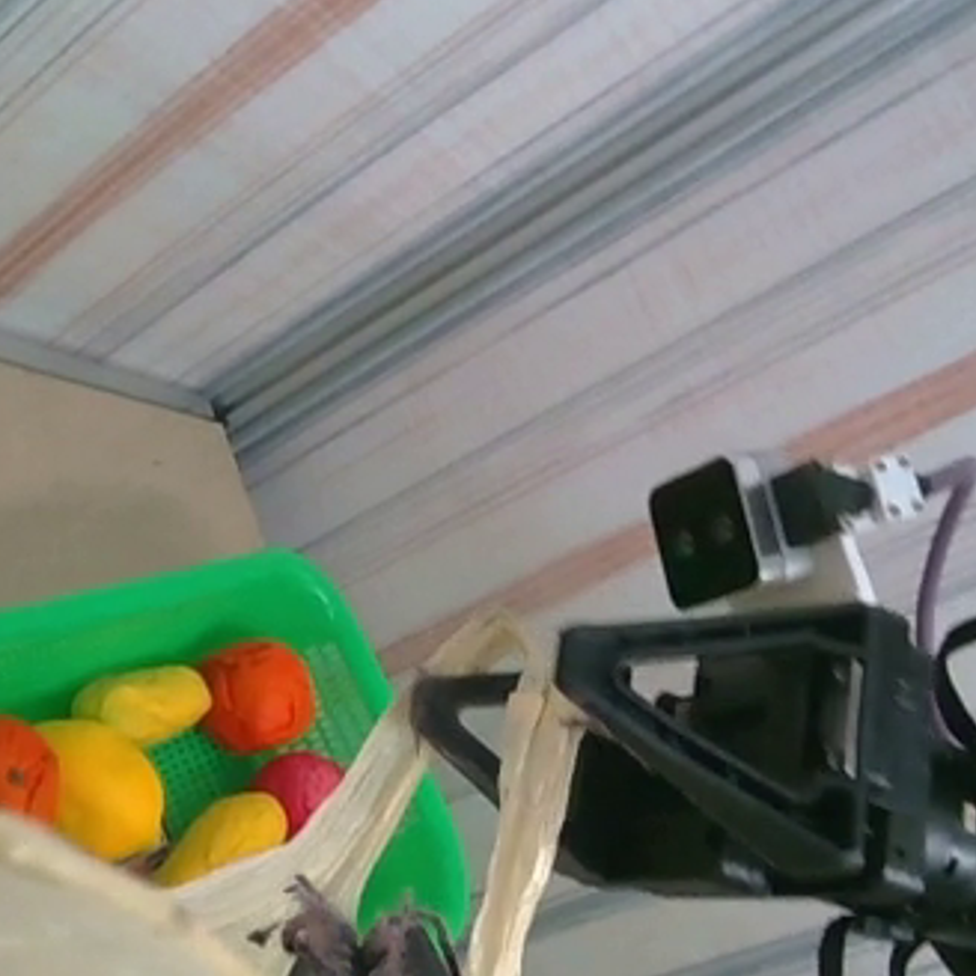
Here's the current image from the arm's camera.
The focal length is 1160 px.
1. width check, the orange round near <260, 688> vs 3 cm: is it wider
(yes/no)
Yes.
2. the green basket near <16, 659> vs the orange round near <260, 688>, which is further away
The orange round.
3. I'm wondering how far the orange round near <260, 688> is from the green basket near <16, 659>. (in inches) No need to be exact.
8 in.
